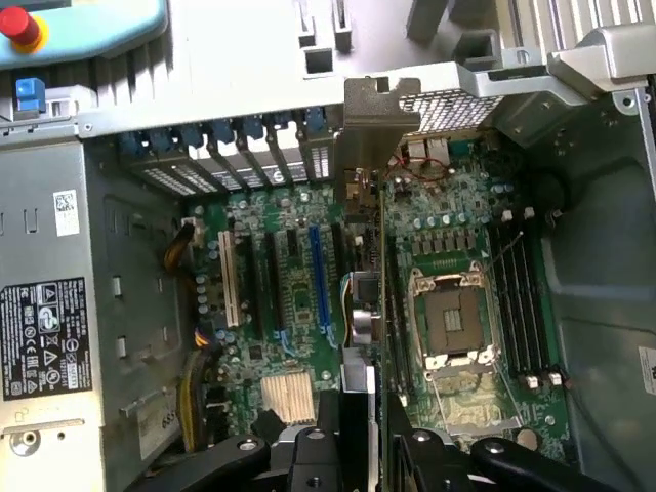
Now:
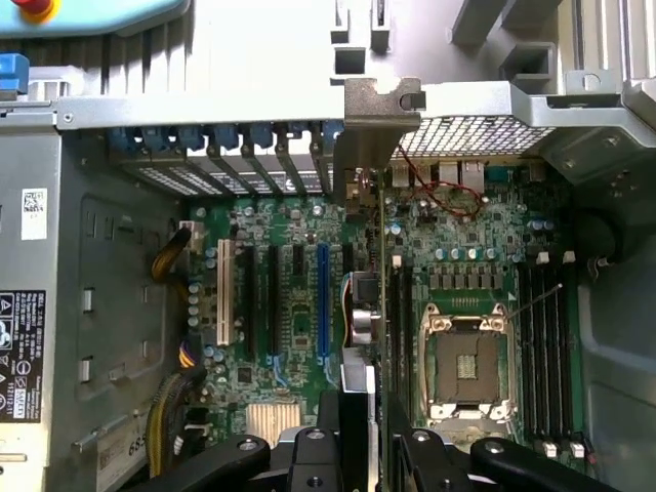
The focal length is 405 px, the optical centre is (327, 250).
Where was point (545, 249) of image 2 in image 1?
[508, 208]
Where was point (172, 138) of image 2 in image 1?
[175, 139]
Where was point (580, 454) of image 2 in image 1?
[558, 381]
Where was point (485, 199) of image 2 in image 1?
[451, 170]
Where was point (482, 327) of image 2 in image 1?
[462, 283]
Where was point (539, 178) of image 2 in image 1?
[495, 147]
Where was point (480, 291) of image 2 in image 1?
[456, 252]
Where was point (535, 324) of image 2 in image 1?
[508, 276]
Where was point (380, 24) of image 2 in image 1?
[342, 26]
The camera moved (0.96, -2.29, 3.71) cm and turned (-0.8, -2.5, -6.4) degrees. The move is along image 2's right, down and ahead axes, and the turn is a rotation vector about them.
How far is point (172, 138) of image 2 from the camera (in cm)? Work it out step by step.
Same point in image 1: (175, 139)
Lens distortion: small
Without the rotation = (175, 139) rotated by (0.8, 2.5, 6.4) degrees = (208, 119)
Shift in x = 208 - 172 = 36 px
Pixels from centre = 208 - 327 = -119 px
Depth = (focal length · move right - pixels from centre · move ahead) / shift = (405 · 0.96 - (-119) · 3.71) / 36 = (388.8 - (-441.49)) / 36 = 830.29 / 36 = 23.1 cm
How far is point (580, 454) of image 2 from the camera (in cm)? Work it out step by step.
Same point in image 1: (558, 381)
Lens distortion: small
Without the rotation = (558, 381) rotated by (0.8, 2.5, 6.4) degrees = (565, 404)
Shift in y = 404 - 454 = -50 px
Pixels from centre = 404 - 250 = 154 px
Depth = (focal length · move down - pixels from centre · move ahead) / shift = (405 · (-2.29) - 154 · 3.71) / (-50) = (-927.45 - 571.34) / (-50) = -1498.79 / (-50) = 30.0 cm
